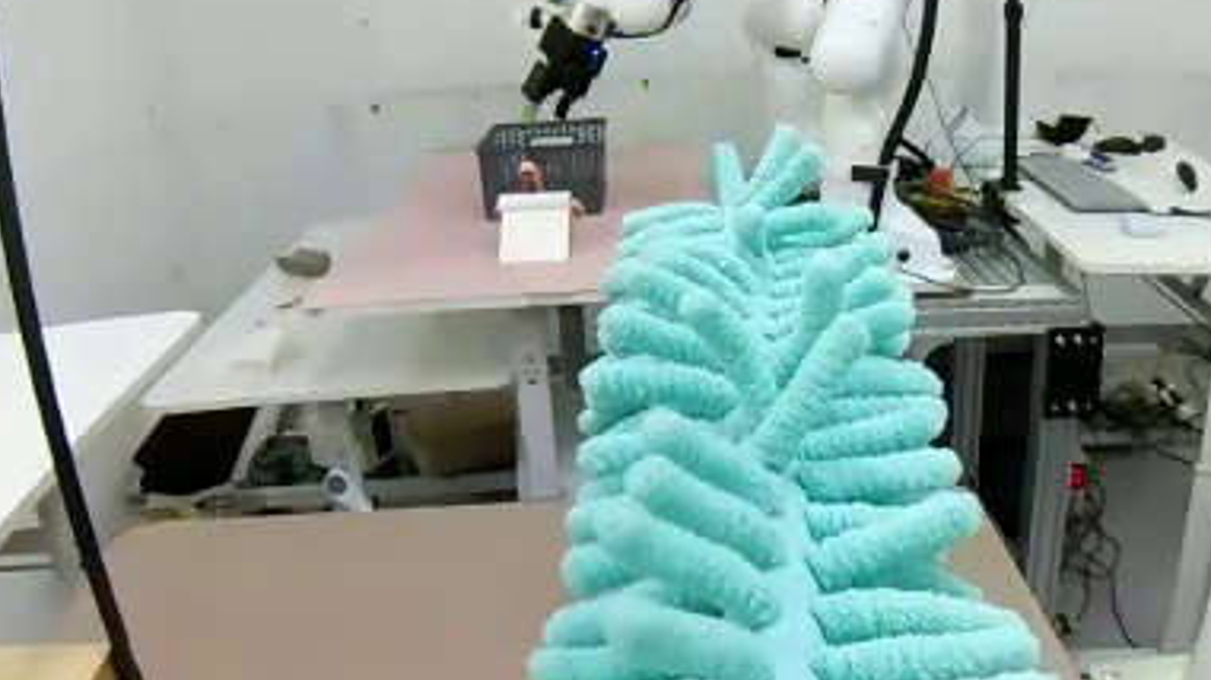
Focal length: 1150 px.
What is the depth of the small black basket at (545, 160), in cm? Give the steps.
Actual span ≈ 20.4 cm
Opposite edges: (478, 169), (605, 165)
Apparent span = √((605 - 478)² + (169 - 165)²) = 127 px
Distance = focal length · actual span / apparent span = 1150 · 20.4 / 127 = 184.7 cm
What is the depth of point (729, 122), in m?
2.991
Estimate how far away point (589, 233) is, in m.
1.741
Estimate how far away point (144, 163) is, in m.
2.685
